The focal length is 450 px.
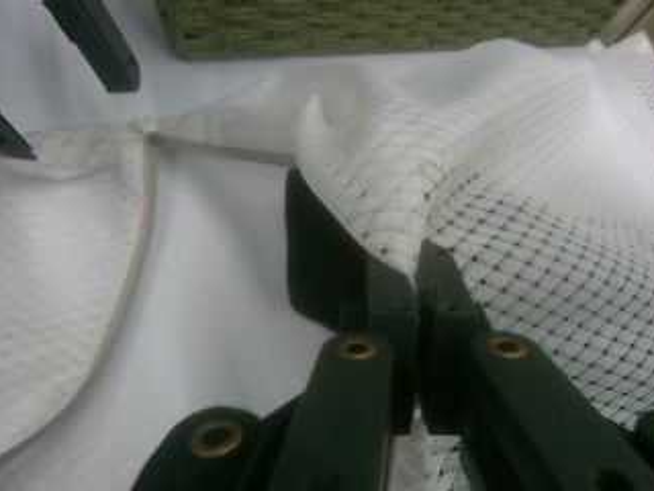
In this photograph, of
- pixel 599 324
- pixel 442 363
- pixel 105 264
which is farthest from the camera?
pixel 105 264

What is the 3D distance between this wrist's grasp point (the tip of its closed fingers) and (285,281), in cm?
11.6

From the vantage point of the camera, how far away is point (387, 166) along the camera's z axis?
130mm

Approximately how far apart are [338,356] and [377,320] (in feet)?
0.045

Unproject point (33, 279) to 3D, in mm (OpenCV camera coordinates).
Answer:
(-123, 14, 196)

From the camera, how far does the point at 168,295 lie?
20.9 centimetres

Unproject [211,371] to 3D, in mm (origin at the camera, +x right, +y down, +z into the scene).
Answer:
(-50, 55, 197)

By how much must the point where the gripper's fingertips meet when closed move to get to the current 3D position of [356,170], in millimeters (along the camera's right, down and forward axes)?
(-9, -28, 20)

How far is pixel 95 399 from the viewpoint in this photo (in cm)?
18.0

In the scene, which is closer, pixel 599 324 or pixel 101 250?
pixel 599 324

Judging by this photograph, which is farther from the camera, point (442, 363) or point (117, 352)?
point (117, 352)

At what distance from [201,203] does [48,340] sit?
0.292ft

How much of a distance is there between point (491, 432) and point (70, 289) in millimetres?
189

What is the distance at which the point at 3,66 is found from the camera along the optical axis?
0.838 feet

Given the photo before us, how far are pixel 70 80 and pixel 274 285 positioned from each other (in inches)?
6.59

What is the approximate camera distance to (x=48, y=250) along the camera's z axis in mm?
204

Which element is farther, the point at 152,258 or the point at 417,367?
the point at 152,258

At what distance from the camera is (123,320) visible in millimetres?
198

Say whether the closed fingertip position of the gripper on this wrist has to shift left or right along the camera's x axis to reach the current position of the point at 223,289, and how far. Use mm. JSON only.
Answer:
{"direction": "left", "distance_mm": 67}

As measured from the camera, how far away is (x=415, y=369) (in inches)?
3.15

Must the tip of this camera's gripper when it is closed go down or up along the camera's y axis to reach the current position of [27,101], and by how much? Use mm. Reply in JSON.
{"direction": "up", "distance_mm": 84}

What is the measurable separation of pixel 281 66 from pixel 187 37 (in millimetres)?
60

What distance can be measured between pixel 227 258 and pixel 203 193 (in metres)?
0.038

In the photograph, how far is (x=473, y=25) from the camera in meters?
0.323

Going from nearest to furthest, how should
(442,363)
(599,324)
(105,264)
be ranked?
(442,363)
(599,324)
(105,264)

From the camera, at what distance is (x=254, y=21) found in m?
0.266

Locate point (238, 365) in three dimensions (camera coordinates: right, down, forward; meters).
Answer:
(-0.039, 0.053, 0.200)
